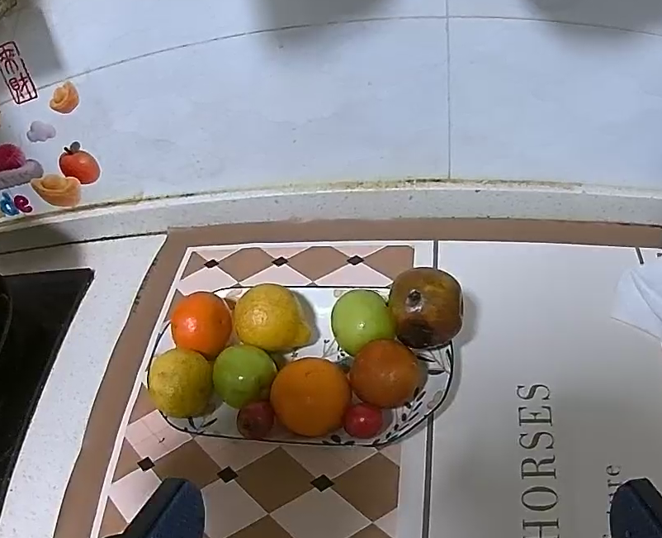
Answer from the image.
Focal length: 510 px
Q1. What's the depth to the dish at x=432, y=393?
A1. I'd estimate 397 mm.

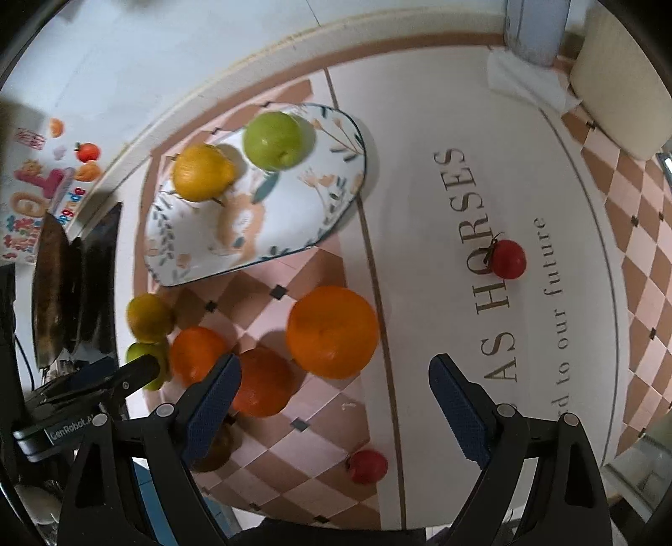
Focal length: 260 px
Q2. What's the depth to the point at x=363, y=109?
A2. I'd estimate 223 mm.

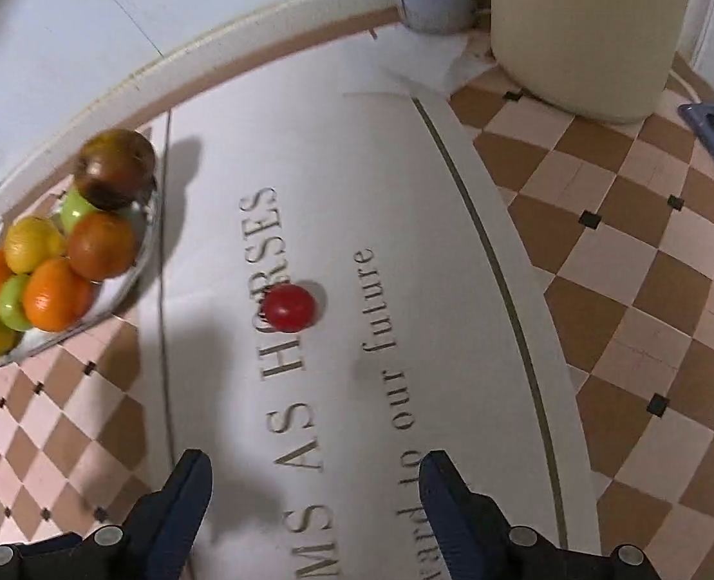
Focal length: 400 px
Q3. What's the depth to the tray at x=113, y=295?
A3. I'd estimate 274 mm.

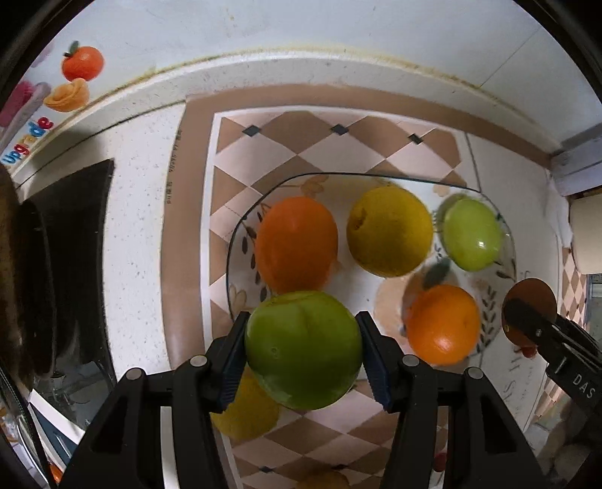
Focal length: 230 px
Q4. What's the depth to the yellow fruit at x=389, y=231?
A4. I'd estimate 127 mm.

